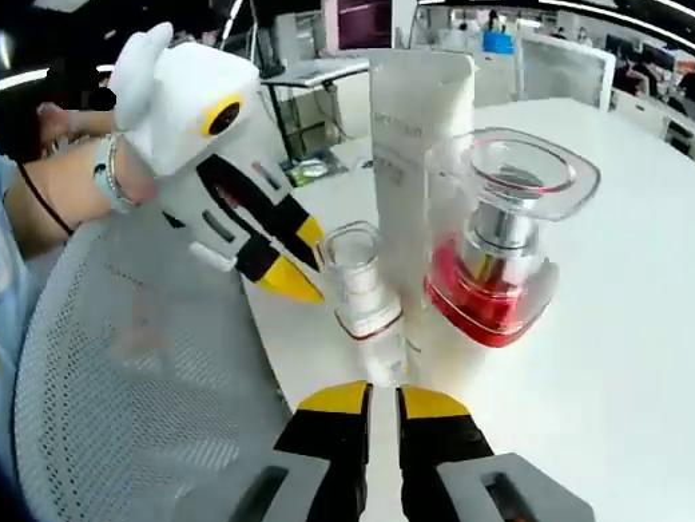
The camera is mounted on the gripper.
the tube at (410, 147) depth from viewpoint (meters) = 0.087
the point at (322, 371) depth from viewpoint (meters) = 0.201
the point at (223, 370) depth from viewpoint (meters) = 0.212
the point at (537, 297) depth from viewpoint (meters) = 0.065
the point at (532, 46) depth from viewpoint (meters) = 0.693
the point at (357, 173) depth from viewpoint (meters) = 0.404
